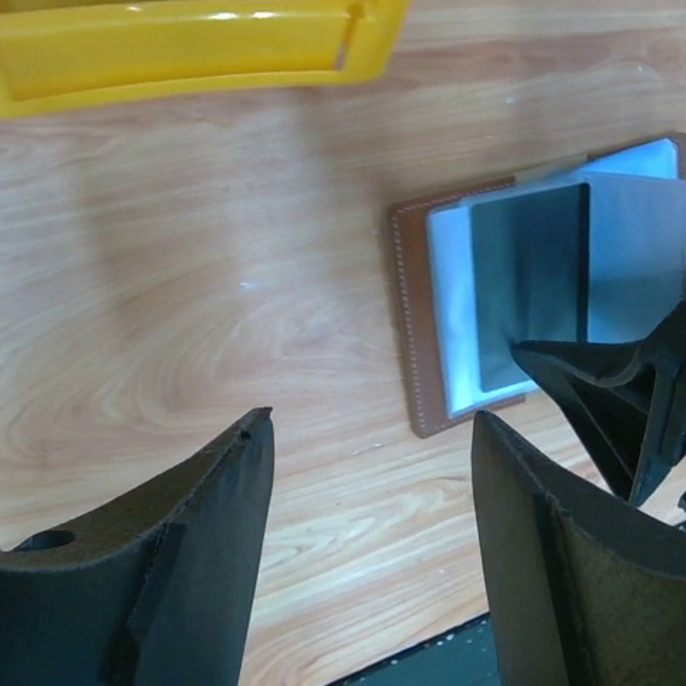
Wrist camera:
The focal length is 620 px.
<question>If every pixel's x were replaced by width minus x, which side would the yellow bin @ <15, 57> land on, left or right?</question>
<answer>right</answer>
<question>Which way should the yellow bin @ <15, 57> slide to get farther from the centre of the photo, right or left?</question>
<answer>left</answer>
